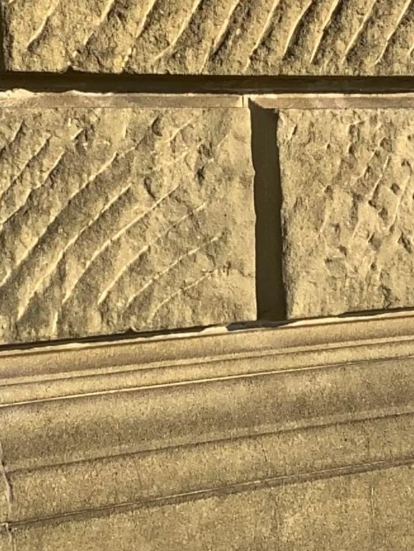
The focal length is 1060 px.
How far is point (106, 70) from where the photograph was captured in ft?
6.56

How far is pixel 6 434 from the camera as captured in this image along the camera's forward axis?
6.44ft

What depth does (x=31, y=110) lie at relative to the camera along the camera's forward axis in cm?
194

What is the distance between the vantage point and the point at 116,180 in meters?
2.02

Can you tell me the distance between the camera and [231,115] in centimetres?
210

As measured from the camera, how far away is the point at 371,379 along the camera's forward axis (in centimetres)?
231

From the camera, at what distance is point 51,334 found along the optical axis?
6.57 feet

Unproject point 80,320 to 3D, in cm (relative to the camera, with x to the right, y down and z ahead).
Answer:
(-24, 8, 202)

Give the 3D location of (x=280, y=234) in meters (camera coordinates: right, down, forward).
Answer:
(0.15, -0.08, 2.20)

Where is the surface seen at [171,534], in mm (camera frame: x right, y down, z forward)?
(-68, 487, 2028)

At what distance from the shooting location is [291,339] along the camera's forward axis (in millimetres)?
2281

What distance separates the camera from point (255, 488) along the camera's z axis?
210 centimetres
